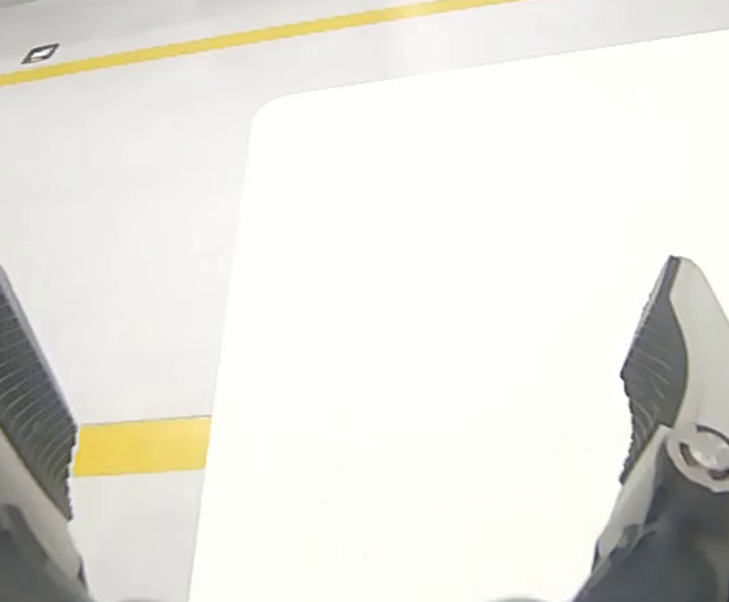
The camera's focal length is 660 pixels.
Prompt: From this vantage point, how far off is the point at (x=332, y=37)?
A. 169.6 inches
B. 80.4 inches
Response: B

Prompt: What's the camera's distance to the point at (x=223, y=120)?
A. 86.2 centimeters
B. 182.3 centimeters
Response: B

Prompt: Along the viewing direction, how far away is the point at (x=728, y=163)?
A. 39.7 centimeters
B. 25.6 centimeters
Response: A

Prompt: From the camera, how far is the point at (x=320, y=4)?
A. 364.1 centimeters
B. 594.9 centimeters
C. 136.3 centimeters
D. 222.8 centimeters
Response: D

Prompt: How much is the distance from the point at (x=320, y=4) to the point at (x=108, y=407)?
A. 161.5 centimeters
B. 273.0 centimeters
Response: A

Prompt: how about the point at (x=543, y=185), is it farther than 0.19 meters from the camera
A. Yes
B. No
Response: A

